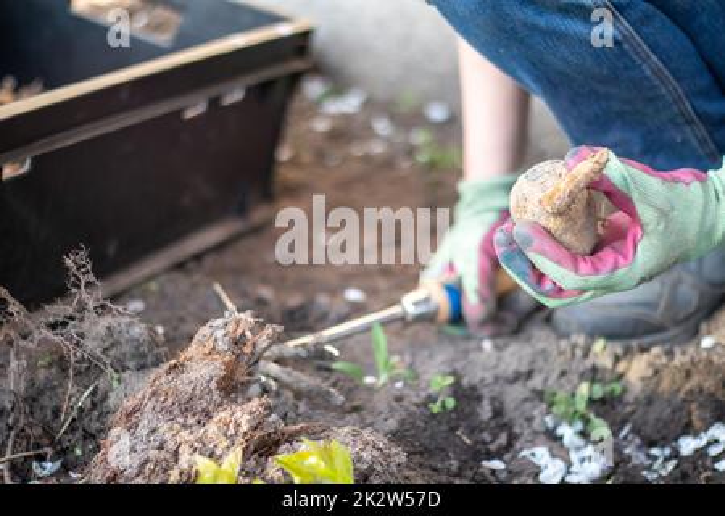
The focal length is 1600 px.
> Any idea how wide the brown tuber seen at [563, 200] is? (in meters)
~0.078 m
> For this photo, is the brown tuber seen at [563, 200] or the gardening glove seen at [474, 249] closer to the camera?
the brown tuber
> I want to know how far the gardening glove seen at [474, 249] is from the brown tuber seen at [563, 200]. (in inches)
~14.0 in
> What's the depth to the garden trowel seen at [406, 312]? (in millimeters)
~1676 mm
